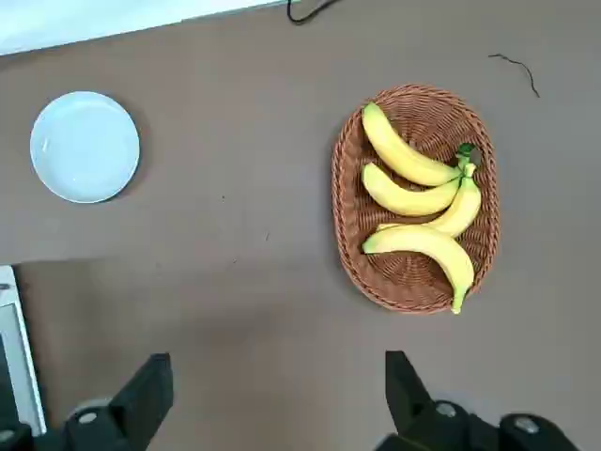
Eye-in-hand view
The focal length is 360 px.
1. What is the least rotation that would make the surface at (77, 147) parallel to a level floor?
around 1°
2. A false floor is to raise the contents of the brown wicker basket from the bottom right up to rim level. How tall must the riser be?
around 42 mm
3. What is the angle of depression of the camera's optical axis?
around 88°
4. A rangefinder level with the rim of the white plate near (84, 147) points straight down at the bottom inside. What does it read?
around 11 mm
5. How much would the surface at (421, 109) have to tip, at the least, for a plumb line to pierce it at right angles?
around 46°
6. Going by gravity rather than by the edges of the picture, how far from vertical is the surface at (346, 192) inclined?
around 44°
